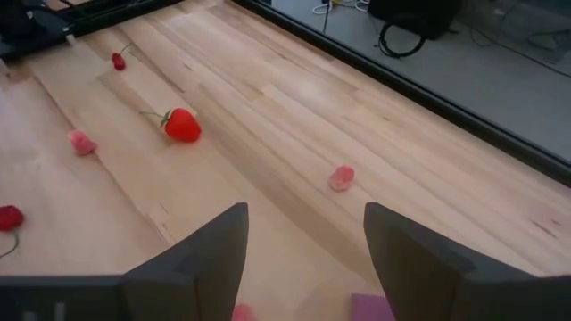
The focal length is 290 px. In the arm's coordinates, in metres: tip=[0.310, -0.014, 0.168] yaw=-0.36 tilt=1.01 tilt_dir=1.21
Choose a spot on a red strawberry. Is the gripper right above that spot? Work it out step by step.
Red strawberry: at (16, 217)
Spot straight below the gripper: (296, 310)
Gap right in the image: about -0.283 m
Gap up in the image: about 0.082 m
Image right, in the arm's axes = (cos(yaw), sin(yaw)) = (cos(-0.36), sin(-0.36)) = (0.936, -0.352)
Image up, in the arm's axes = (-sin(yaw), cos(yaw)) = (0.352, 0.936)
Move = gap right * image right + gap up * image up = -0.283 * (0.936, -0.352) + 0.082 * (0.352, 0.936) = (-0.236, 0.176) m
New position = tip + move = (0.310, -0.014) + (-0.236, 0.176) = (0.074, 0.162) m
Length of the move = sqrt((-0.236)^2 + 0.176^2) = 0.294 m
Lined up (within 0.02 m)? 0.294 >= 0.02, so no
